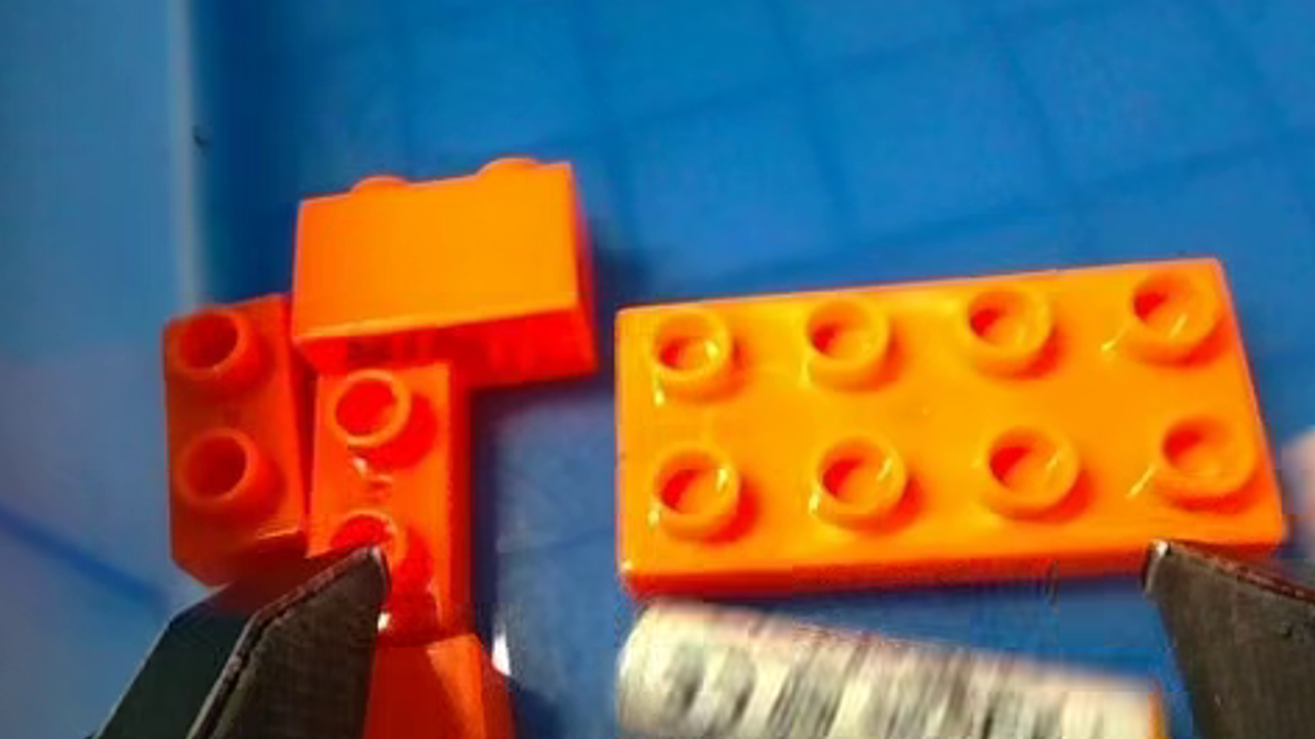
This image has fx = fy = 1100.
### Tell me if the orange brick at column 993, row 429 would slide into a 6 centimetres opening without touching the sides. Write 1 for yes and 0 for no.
1

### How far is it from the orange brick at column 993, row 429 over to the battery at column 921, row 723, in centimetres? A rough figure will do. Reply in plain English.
The real-world distance between the orange brick at column 993, row 429 and the battery at column 921, row 723 is approximately 3 centimetres.

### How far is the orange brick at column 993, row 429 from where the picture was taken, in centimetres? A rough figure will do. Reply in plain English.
The camera sees the orange brick at column 993, row 429 at a depth of 11 centimetres.

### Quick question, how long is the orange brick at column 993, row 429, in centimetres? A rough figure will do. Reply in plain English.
The real-world length of the orange brick at column 993, row 429 comes to approximately 6 centimetres.

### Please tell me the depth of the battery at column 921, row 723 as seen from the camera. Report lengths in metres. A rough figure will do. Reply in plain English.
Measured from the camera, the battery at column 921, row 723 is 0.10 metres away.

